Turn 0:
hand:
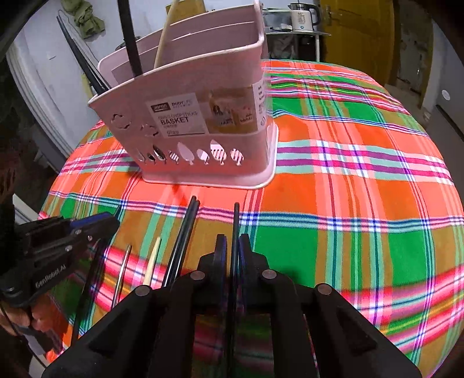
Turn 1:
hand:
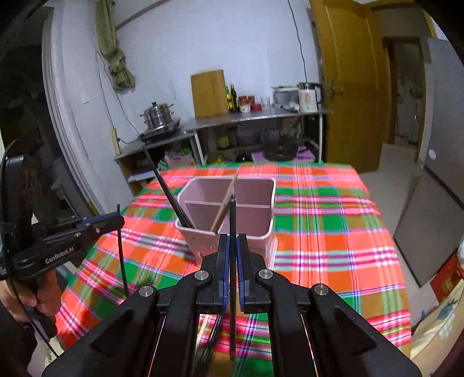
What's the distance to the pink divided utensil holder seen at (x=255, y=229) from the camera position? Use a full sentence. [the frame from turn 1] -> From where the picture was taken, the pink divided utensil holder seen at (x=255, y=229) is about 27.4 cm away.
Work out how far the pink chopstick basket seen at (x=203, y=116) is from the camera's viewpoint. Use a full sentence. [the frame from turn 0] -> The distance between the lens and the pink chopstick basket seen at (x=203, y=116) is 10.2 cm.
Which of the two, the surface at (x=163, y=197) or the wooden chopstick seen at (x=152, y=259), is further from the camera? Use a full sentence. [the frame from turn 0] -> Of the surface at (x=163, y=197) and the wooden chopstick seen at (x=152, y=259), the more remote from the camera is the surface at (x=163, y=197).
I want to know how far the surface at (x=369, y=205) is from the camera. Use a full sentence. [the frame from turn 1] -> Relative to the camera, the surface at (x=369, y=205) sits at a depth of 33.9 cm.
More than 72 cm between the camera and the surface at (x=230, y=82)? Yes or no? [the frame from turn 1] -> yes
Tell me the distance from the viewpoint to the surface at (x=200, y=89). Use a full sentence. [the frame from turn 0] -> The depth of the surface at (x=200, y=89) is 8.5 cm.
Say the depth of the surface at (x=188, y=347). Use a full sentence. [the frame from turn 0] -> In camera coordinates, the surface at (x=188, y=347) has a depth of 4.1 cm.
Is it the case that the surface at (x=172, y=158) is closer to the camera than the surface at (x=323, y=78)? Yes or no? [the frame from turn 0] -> yes
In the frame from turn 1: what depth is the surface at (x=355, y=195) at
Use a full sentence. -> From the lens, the surface at (x=355, y=195) is about 37.5 cm away.
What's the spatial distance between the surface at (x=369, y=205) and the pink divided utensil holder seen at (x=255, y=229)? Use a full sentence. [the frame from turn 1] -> Measured in 3D, the distance from the surface at (x=369, y=205) to the pink divided utensil holder seen at (x=255, y=229) is 30.8 cm.
